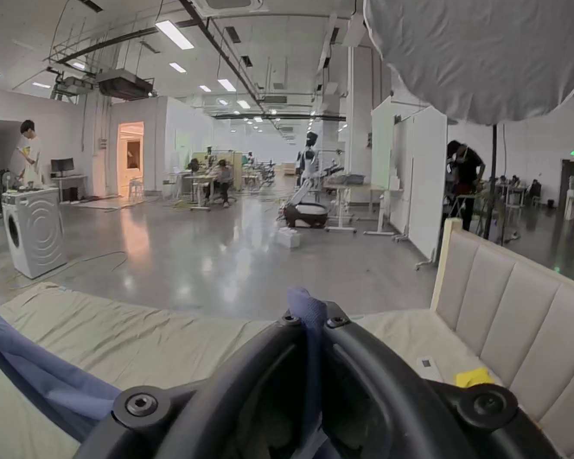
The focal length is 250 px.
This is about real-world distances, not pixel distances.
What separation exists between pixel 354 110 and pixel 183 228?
4.520 meters

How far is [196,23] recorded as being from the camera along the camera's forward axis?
10.104 ft

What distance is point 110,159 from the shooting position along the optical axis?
6039 millimetres

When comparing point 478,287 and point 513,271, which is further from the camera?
point 478,287

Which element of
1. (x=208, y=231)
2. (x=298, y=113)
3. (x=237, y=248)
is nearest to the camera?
(x=237, y=248)

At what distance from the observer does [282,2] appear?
13.693 ft

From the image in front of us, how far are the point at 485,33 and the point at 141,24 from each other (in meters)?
7.638

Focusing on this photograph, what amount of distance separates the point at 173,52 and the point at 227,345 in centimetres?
821.2

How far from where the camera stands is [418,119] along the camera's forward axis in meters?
2.574

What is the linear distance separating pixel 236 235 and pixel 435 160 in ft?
9.195

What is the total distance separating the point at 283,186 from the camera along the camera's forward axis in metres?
6.925

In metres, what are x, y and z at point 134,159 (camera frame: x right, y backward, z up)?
(-4.715, -6.397, 1.953)

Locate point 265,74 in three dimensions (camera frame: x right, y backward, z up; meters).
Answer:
(-0.858, -7.134, 5.136)

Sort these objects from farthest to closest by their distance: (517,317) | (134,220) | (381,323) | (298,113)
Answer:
(298,113) > (134,220) > (381,323) > (517,317)

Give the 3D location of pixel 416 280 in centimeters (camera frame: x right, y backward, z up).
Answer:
(120.0, -208.1, -51.4)

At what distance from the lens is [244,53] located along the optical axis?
21.614 ft

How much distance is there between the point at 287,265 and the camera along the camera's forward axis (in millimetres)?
2582

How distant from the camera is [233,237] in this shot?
3447 mm

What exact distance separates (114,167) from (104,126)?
1.326 meters

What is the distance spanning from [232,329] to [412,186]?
292.8 centimetres

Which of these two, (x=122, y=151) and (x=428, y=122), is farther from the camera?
(x=122, y=151)

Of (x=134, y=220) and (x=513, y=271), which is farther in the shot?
(x=134, y=220)

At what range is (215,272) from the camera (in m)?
2.380
